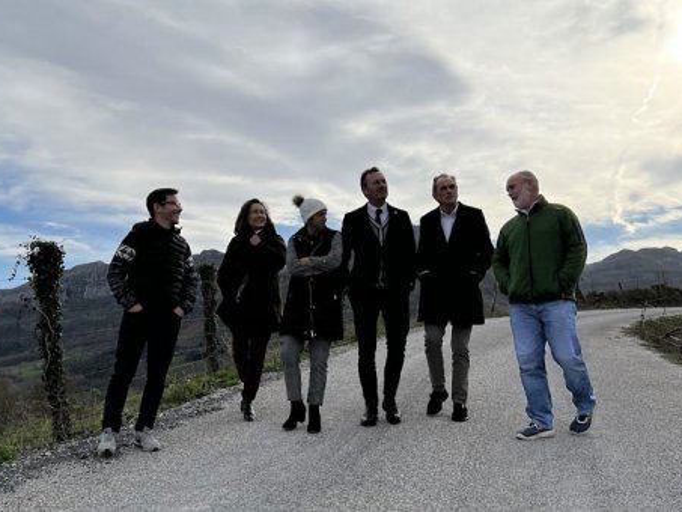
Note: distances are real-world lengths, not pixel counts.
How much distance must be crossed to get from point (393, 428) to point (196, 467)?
178cm

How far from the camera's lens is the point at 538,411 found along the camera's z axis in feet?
17.5

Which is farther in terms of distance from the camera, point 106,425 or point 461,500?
point 106,425

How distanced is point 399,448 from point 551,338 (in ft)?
5.05

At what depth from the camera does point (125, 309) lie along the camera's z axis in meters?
5.29

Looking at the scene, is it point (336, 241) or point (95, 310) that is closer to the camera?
point (336, 241)

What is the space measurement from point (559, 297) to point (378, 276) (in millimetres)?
1493

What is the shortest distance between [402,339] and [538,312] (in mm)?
1191

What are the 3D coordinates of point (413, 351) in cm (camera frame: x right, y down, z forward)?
(133, 177, 1205)

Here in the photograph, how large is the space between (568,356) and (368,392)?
1721 mm

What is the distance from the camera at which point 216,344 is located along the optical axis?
12072mm

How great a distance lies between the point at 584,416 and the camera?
5302 mm

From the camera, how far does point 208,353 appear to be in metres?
12.0

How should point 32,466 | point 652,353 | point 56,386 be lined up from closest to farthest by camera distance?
point 32,466 → point 56,386 → point 652,353

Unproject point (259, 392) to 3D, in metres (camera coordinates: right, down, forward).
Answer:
(-1.04, 1.74, 8.20)

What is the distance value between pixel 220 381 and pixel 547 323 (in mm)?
5550

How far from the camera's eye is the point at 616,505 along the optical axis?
3.72m

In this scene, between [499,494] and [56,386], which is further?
[56,386]

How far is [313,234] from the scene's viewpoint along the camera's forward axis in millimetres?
5847

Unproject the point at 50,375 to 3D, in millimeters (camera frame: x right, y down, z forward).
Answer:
(-2961, 1220, 6438)

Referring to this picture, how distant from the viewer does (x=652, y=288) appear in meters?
46.1

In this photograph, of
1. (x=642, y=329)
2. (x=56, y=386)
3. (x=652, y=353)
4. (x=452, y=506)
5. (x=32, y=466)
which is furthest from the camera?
(x=642, y=329)

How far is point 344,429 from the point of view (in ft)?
18.6
